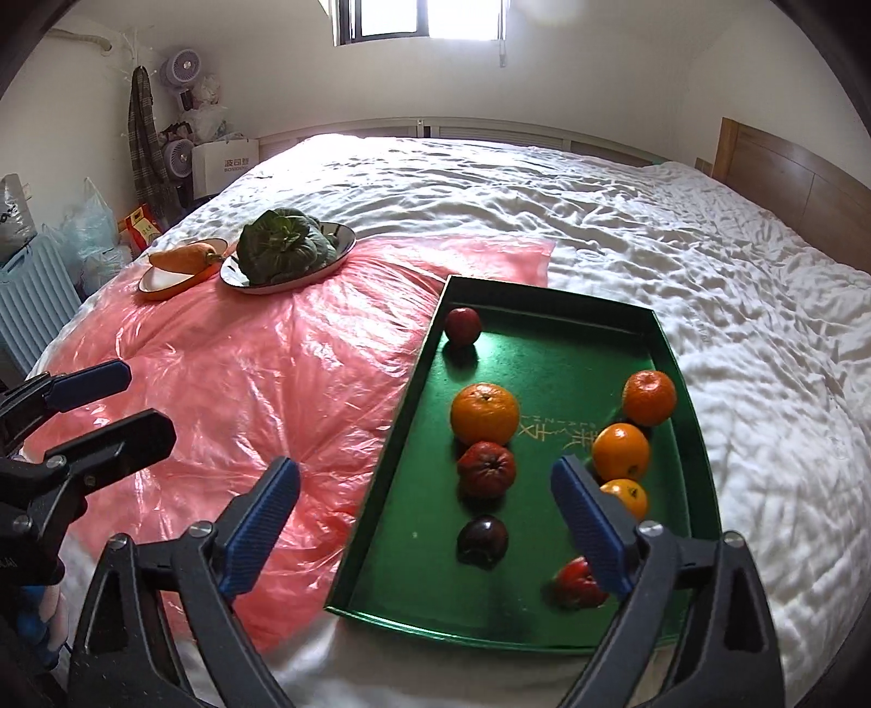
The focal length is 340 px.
> To drag the carrot toward the centre of the photo, which way should it be pulled, left or right?
right
> Viewed from the camera, which direction does the big orange at (621,448) move if it trades places with the apple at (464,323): left or right?
left
> Scanning the photo bottom row first and moving up, which gets encountered later, the carrot or the big orange at (621,448)?
the carrot
> If a sonar at the camera pinged, whose echo would come back last, the apple or the big orange at (621,448)?
the apple
> Gust hitting the carrot on its outward-facing side: would it move right or left in the photo?
right
> A list sorted from nearest to farthest from the camera puts the apple before the big orange at (621,448). Is that order correct or wrong?
wrong
